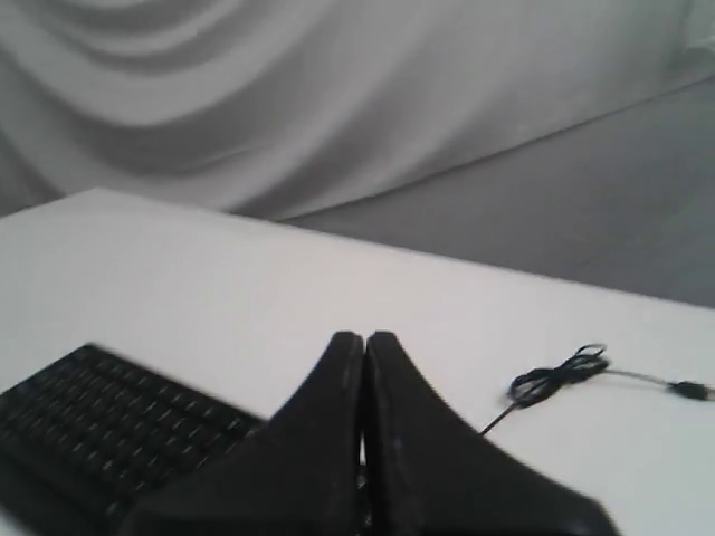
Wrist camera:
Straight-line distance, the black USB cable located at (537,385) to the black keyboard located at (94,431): 0.366 metres.
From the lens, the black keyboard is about 0.432 metres away.
